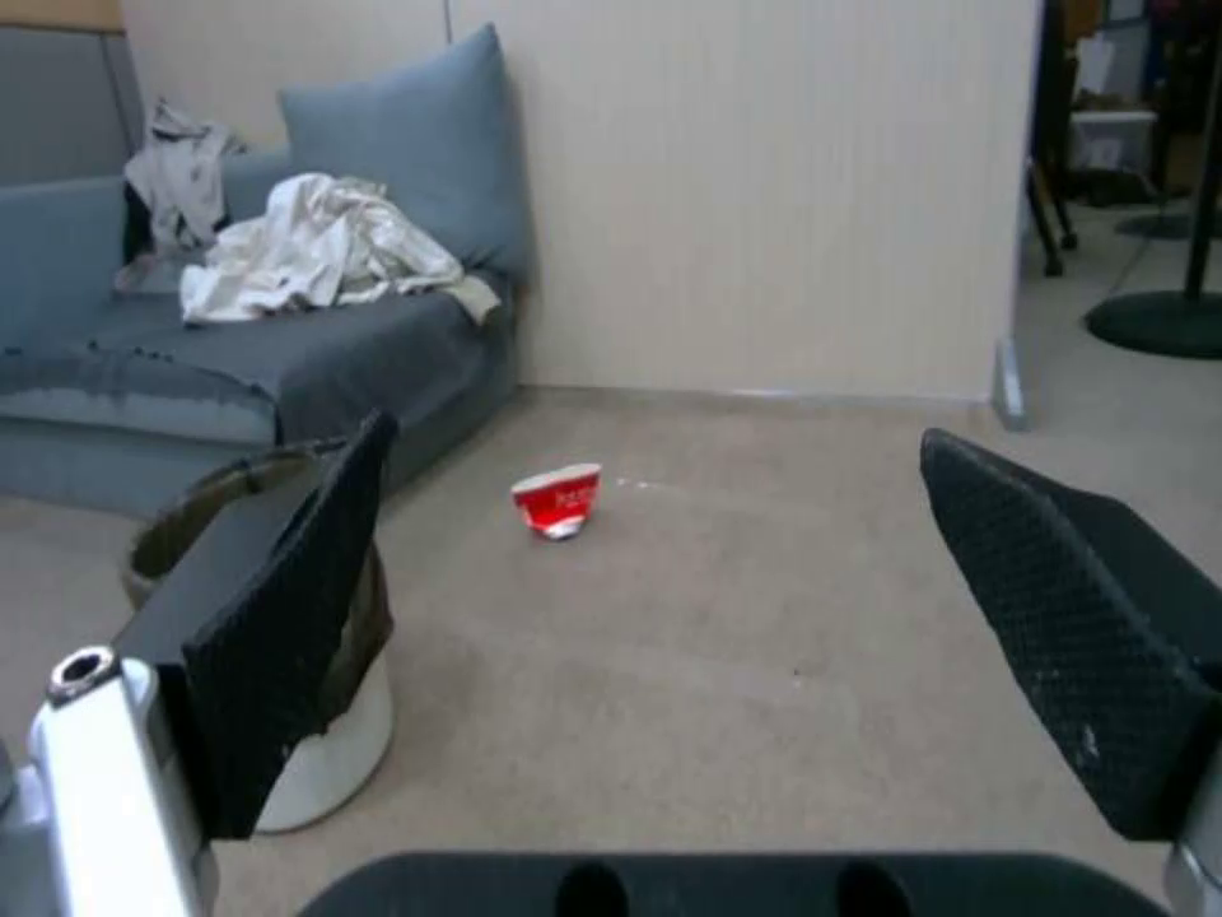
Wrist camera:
What would a ruler say the crushed red-and-white paper cup at <554, 501> is, lengthwise? I need it in inches. Format: JSON
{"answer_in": 5.3}

How far back from the lens is the crushed red-and-white paper cup at <554, 501>? I need it in inches. Format: JSON
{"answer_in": 42.5}

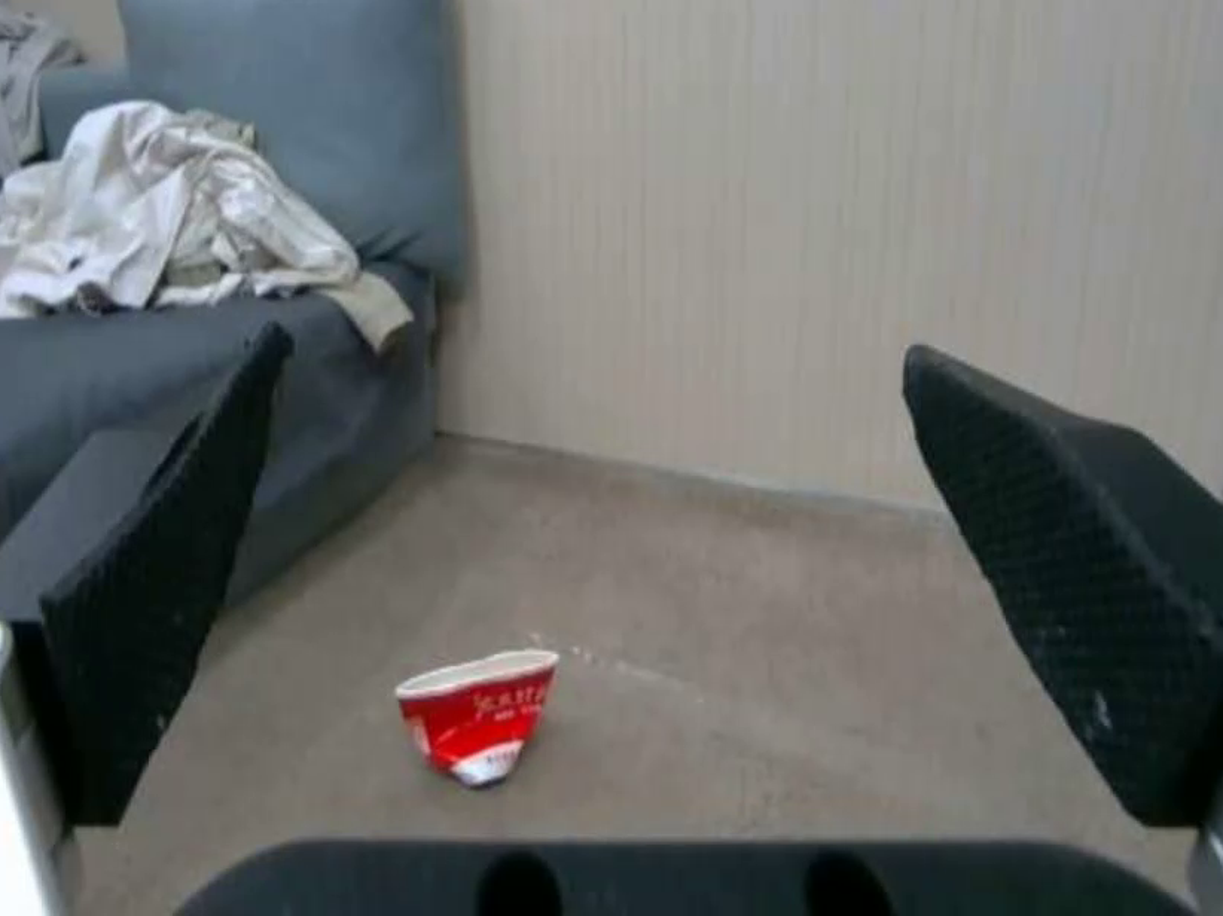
How far back from the lens is the crushed red-and-white paper cup at <469, 713>? I need it in inches. Format: JSON
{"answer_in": 27.8}

